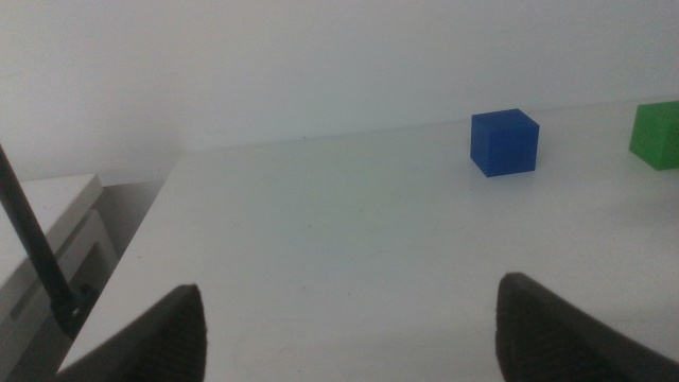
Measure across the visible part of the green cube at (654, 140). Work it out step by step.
Real span ~ 6.7 cm
Edge pixels: (654, 103), (654, 168)
Apparent span = 168 - 103 = 65 px
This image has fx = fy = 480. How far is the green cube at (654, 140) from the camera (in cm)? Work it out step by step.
Depth = focal length * real span / apparent span = 480 * 6.7 / 65 = 49.5 cm
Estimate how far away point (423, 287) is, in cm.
37.3
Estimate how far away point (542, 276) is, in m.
0.366
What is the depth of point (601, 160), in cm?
51.1
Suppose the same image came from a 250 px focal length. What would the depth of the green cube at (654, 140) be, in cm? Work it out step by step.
Depth = focal length * real span / apparent span = 250 * 6.7 / 65 = 25.8 cm
